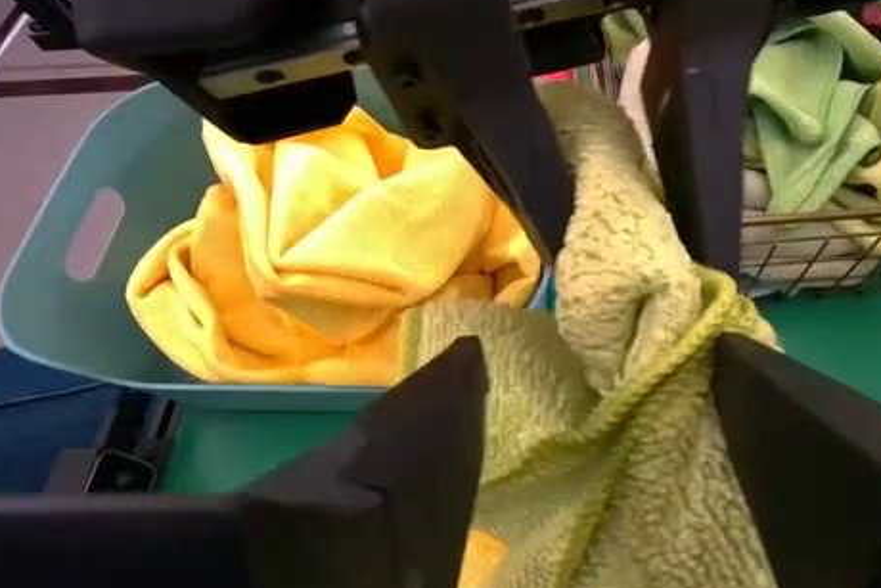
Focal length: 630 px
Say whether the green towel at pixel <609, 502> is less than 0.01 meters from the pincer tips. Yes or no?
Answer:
No
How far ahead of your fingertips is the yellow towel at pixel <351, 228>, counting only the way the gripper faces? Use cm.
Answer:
Roughly 17.2 centimeters
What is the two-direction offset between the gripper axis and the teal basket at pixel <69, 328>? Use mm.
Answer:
250 millimeters left, 85 millimeters down
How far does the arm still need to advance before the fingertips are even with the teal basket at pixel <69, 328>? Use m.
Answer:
Roughly 0.189 meters
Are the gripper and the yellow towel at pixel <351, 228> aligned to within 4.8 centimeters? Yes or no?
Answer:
No
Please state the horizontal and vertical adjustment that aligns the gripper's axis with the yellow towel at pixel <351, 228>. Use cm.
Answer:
9.4 centimeters left, 2.7 centimeters down
